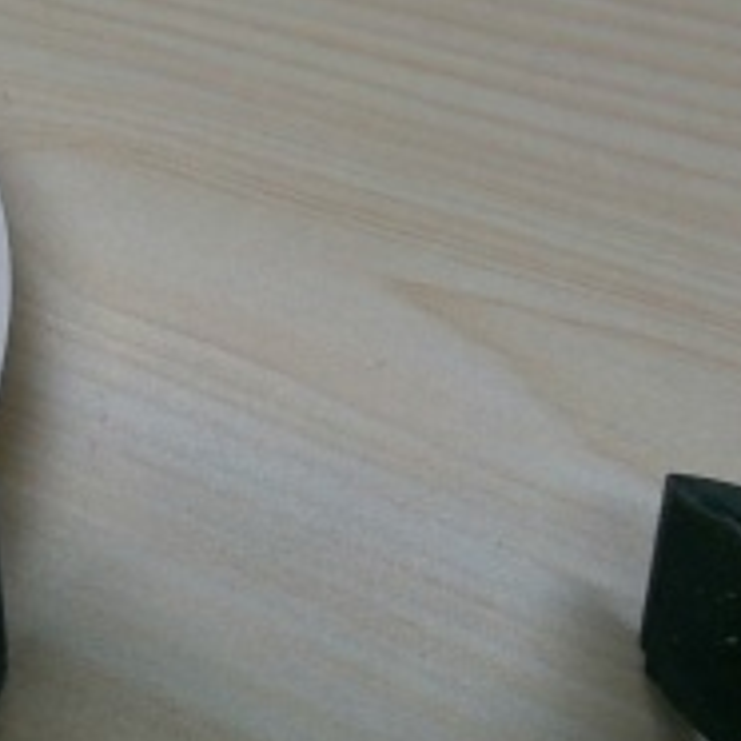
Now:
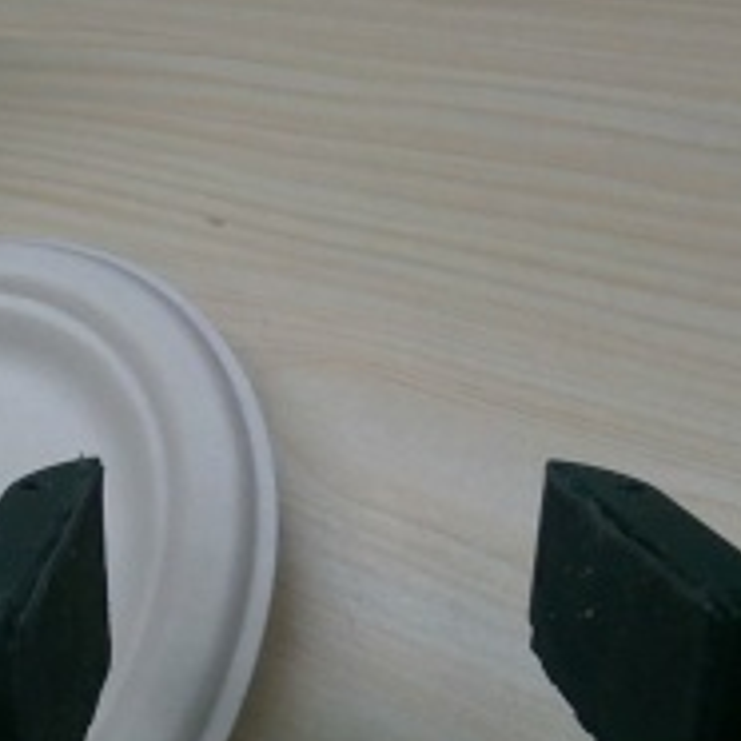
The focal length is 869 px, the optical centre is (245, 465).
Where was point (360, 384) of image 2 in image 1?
[120, 172]
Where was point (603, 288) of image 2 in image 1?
[409, 75]
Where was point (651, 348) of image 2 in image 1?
[458, 141]
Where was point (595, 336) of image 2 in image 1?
[397, 126]
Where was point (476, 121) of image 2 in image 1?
out of view
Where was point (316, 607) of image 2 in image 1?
[49, 431]
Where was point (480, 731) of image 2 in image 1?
[242, 569]
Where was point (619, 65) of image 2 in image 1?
out of view
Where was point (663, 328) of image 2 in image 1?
[472, 120]
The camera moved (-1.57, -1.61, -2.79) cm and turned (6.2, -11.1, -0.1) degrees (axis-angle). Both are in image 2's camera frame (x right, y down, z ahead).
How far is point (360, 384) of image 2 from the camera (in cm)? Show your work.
Same point in image 1: (120, 172)
Lens distortion: small
Without the rotation = (120, 172) rotated by (-6.2, 11.1, 0.1) degrees = (291, 276)
Shift in y = 276 - 384 = -108 px
Pixels from centre = 276 - 465 = -189 px
Depth = (focal length * move down - pixels from centre * move ahead) / shift = (869 * (-1.61) - (-189) * (-2.79)) / (-108) = (-1399.09 - 527.31) / (-108) = -1926.4 / (-108) = 17.8 cm
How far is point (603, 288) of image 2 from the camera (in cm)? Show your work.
Same point in image 1: (409, 75)
Lens distortion: small
Without the rotation = (409, 75) rotated by (-6.2, 11.1, 0.1) degrees = (582, 165)
Shift in y = 165 - 288 = -123 px
Pixels from centre = 165 - 465 = -300 px
Depth = (focal length * move down - pixels from centre * move ahead) / shift = (869 * (-1.61) - (-300) * (-2.79)) / (-123) = (-1399.09 - 837) / (-123) = -2236.09 / (-123) = 18.2 cm
